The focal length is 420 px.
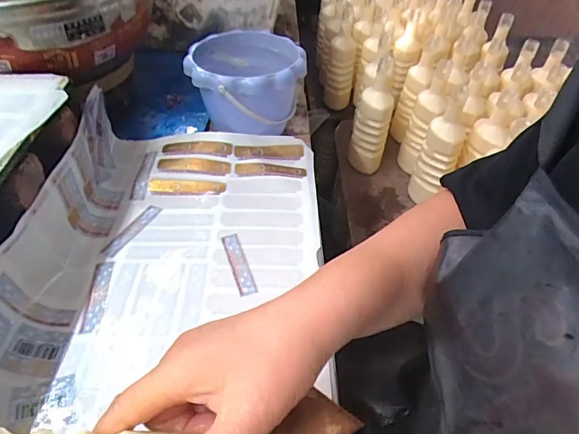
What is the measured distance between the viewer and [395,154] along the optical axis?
42.82 inches

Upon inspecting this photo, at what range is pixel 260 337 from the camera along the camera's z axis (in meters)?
0.222

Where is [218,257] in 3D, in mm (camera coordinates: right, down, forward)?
(-75, 43, 440)

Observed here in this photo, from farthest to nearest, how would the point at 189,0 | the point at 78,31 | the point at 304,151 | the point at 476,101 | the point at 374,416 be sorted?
the point at 476,101 → the point at 189,0 → the point at 304,151 → the point at 78,31 → the point at 374,416

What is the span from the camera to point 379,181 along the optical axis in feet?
3.252

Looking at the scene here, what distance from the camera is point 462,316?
8.74 inches

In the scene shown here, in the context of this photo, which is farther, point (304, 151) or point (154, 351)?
point (304, 151)

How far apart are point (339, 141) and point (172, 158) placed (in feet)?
2.209

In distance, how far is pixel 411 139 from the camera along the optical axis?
3.088 ft

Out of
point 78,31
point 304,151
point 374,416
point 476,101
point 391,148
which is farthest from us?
point 391,148

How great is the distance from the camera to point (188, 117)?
625 mm

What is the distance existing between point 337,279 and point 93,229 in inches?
12.74

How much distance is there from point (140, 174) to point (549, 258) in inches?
18.10

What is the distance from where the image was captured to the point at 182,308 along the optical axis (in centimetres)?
39.6

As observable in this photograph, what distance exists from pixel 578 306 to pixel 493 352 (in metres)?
0.043

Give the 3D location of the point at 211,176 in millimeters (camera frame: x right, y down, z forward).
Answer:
(-97, -50, 526)

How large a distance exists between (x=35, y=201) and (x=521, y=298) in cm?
38.5

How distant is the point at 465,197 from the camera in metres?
0.328

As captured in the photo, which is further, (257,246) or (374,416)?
(257,246)

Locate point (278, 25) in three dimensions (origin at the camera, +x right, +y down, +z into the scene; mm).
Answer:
(-25, -429, 944)

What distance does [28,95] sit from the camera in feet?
1.350

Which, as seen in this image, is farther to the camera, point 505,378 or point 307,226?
point 307,226

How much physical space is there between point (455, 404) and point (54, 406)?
29.5 cm
